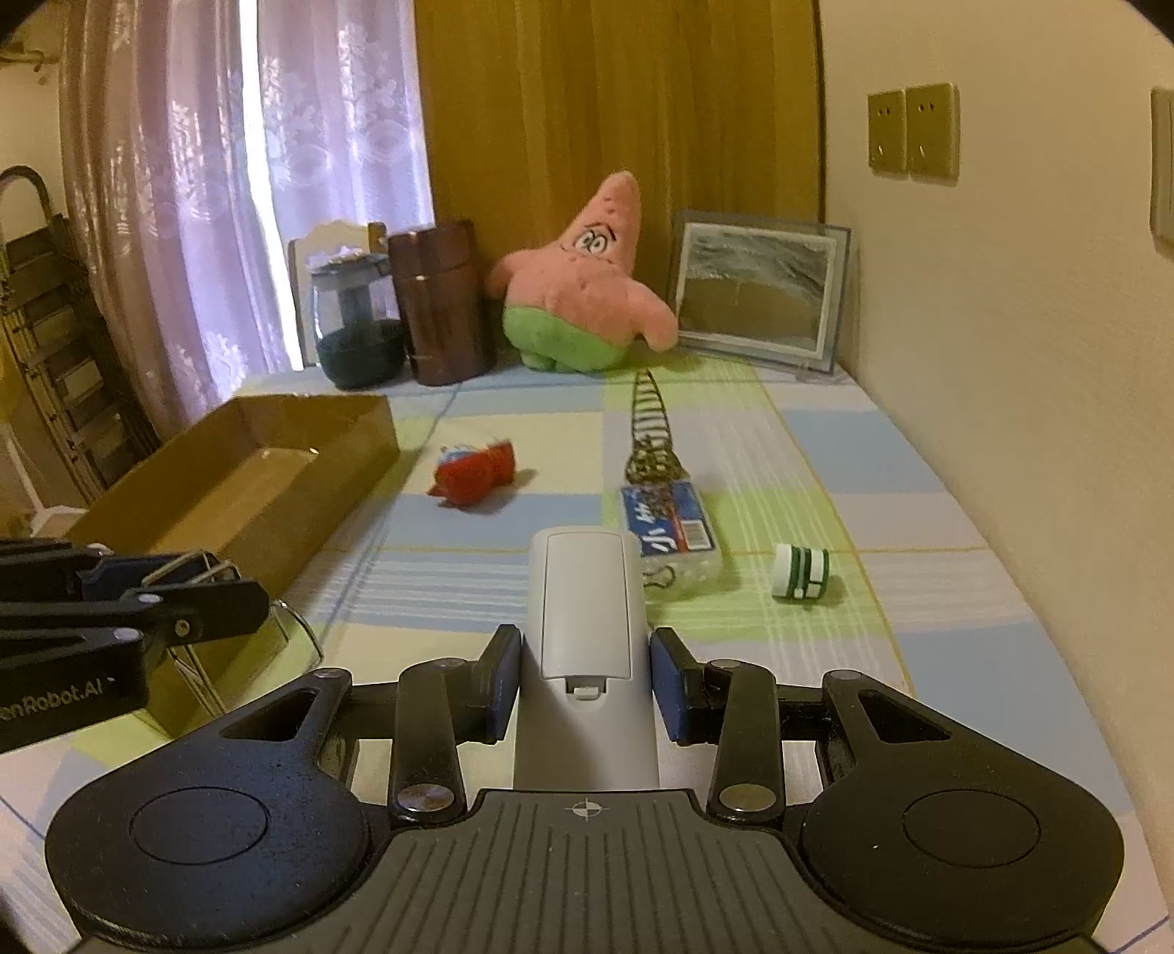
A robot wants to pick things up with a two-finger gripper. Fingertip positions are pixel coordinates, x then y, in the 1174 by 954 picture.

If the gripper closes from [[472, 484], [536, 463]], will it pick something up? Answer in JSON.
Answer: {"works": false, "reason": "finger_hits_object"}

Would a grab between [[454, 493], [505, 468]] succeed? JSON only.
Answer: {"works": false, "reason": "too_narrow"}

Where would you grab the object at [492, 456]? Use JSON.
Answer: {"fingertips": [[429, 500], [526, 464]]}

